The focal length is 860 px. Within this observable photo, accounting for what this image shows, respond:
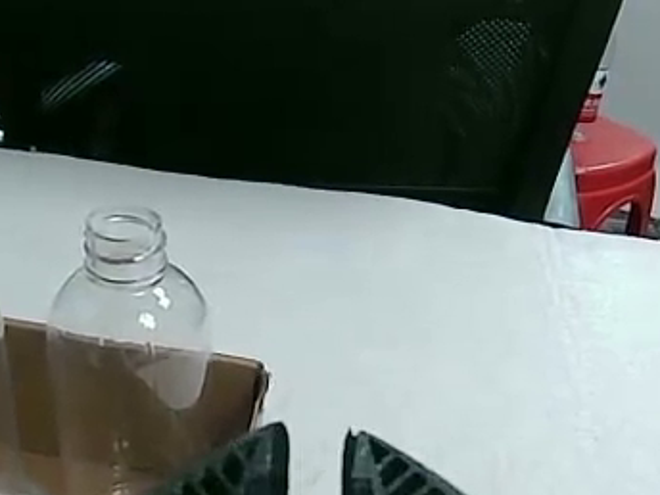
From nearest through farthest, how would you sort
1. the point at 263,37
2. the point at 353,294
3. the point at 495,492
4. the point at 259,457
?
the point at 259,457 → the point at 495,492 → the point at 353,294 → the point at 263,37

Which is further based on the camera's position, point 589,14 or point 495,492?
point 589,14

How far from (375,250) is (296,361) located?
0.12 meters

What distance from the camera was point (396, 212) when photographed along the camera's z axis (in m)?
0.56

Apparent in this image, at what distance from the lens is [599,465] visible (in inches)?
14.62

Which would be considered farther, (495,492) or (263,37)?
(263,37)

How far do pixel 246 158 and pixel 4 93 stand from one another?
20.7 centimetres

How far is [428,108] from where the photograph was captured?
0.64 m

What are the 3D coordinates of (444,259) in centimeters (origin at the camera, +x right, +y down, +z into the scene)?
(6.8, 0.7, 51.2)

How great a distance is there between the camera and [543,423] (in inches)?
15.45

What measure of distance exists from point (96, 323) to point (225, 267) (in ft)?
0.79

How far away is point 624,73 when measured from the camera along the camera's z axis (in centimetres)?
229.2

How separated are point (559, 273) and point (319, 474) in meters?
0.23

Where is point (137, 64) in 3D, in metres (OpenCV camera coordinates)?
(-0.146, -0.138, 0.672)

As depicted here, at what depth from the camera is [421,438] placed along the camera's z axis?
14.74 inches

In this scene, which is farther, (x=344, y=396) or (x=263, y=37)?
(x=263, y=37)

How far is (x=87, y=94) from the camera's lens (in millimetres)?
699

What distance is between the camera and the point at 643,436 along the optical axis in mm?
392

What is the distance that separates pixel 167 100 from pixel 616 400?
0.42m

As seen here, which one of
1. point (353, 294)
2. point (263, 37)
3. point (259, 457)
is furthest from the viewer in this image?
point (263, 37)

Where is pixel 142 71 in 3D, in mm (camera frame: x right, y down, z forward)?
(-142, -133, 674)

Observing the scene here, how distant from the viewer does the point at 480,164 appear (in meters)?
0.66

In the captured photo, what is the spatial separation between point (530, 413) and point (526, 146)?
0.29 metres
